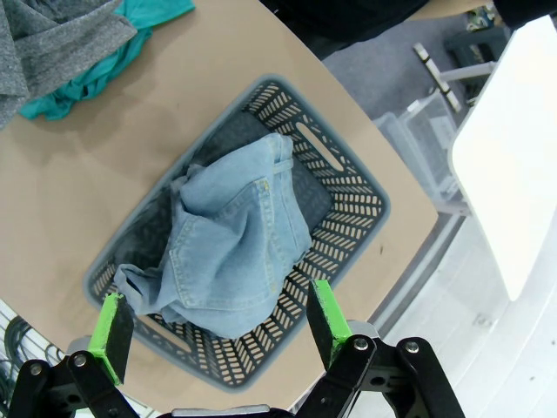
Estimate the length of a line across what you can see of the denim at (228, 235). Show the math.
Real size ≈ 26.0 cm
Edges: (174, 322), (290, 139)
Apparent size = √((290 − 174)² + (322 − 139)²) = 217 px
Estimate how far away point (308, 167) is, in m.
0.448
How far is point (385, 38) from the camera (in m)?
1.424
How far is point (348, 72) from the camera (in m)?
1.382
